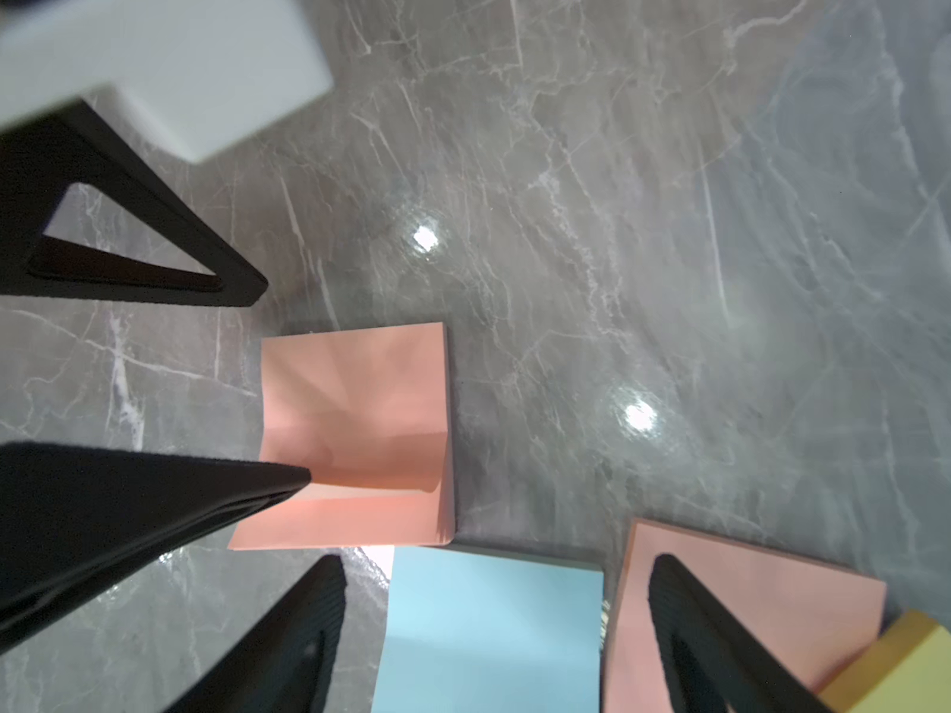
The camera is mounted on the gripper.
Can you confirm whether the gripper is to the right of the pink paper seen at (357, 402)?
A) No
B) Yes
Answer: B
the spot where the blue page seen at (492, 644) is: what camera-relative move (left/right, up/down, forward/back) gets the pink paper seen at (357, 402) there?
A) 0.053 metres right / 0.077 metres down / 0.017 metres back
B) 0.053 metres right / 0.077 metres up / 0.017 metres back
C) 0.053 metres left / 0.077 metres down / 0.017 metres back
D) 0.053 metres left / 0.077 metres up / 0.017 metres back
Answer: A
